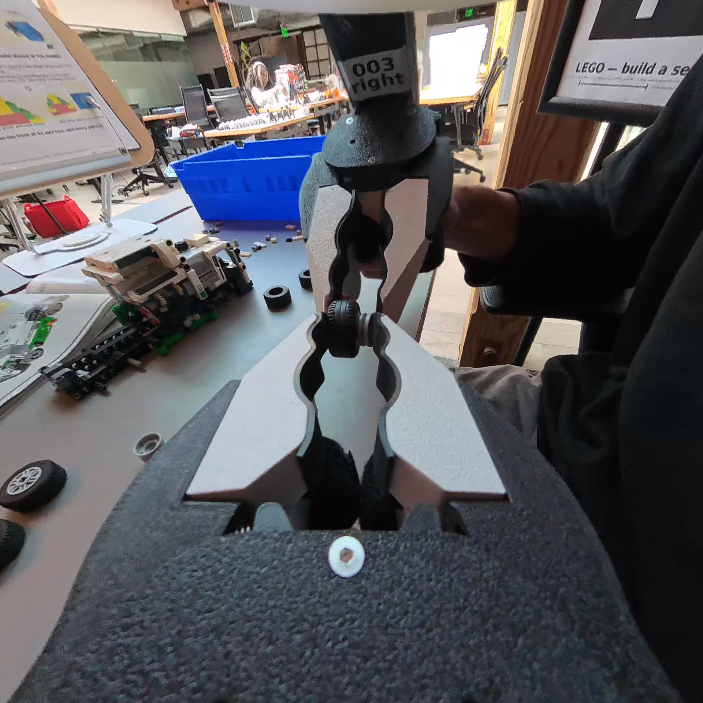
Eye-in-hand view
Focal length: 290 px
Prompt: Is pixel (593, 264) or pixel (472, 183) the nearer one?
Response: Pixel (593, 264).

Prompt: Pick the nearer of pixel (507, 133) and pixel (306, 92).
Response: Pixel (507, 133).

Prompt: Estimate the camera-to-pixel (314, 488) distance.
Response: About 0.173 m.

